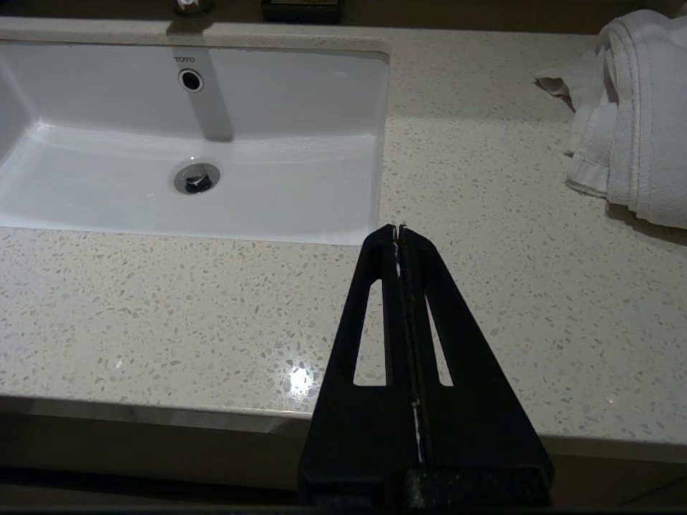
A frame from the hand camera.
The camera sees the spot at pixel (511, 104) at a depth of 15.5 inches.
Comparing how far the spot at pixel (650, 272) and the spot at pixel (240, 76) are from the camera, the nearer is the spot at pixel (650, 272).
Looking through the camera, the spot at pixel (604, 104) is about 12.0 inches away.
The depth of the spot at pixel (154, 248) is 12.1 inches.
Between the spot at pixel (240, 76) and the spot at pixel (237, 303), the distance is 14.6 inches.
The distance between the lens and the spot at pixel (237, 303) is 10.7 inches.
